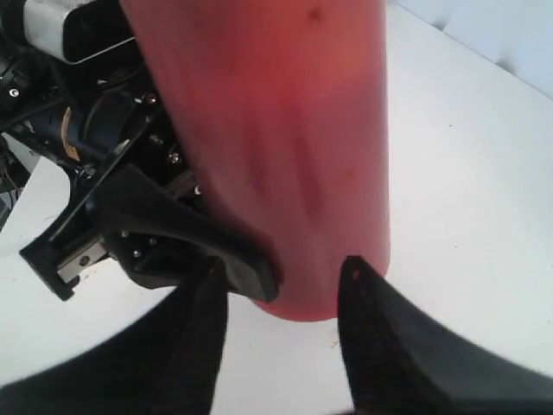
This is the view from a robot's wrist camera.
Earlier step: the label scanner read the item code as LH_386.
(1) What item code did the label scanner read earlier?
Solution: LH_386
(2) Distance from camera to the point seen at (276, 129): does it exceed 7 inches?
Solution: no
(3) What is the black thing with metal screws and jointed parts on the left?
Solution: It looks like a robotic hand or gripper made of black jointed parts.
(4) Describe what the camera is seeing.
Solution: A large, smooth red cylinder is on a plain white surface, with a black mechanical device right beside it on the left. Two blurry dark gripper fingers point in from the bottom edge of the view.
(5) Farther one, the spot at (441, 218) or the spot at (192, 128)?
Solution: the spot at (441, 218)
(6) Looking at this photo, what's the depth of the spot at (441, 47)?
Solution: about 27.1 inches
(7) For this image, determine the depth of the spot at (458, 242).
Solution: about 14.8 inches
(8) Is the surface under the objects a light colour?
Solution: Yes, it's white.
